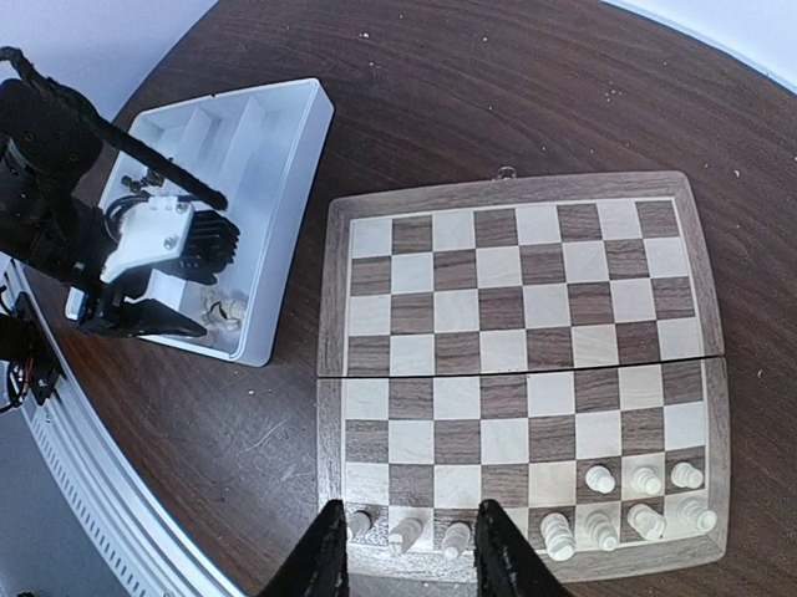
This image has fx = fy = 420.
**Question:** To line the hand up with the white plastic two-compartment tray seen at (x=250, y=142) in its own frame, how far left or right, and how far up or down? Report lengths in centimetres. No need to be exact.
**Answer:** 16 left, 7 up

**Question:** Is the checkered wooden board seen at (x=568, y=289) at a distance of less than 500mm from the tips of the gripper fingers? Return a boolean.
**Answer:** true

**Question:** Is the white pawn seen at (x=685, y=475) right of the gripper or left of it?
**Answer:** right

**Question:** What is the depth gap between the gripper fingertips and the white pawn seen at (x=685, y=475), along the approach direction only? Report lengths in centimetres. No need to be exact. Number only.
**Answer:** 8

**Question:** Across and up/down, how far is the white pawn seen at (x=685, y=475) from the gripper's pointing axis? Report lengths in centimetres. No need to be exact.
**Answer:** 17 right, 10 down

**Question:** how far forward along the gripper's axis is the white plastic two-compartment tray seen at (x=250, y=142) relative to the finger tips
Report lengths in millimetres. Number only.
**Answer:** 367

